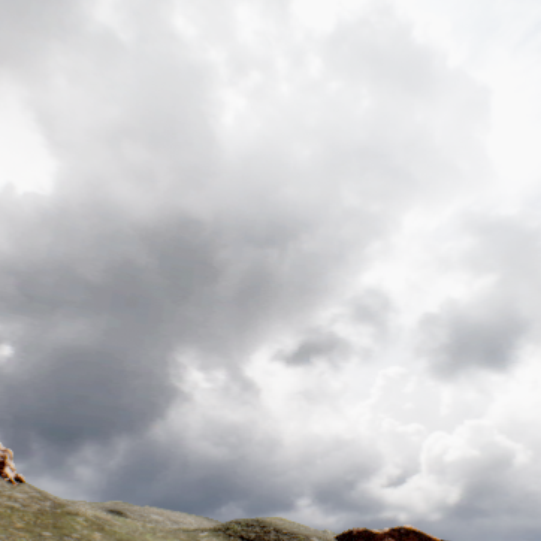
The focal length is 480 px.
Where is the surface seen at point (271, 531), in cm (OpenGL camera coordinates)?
(28, -3364, -5760)

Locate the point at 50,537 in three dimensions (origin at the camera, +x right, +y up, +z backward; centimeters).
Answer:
(-2059, -2553, -4402)

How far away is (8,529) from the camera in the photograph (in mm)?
43975

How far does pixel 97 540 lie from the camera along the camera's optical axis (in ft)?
151

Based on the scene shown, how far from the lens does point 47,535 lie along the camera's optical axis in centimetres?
4442

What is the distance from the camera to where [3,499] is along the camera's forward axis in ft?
177

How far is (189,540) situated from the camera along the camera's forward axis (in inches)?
2134

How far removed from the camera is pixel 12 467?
67.2m

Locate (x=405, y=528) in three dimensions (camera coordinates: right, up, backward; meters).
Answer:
(17.84, -34.10, -57.98)

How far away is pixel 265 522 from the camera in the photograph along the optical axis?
62975 mm

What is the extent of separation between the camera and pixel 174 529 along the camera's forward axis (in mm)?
60295

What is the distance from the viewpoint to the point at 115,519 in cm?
5874
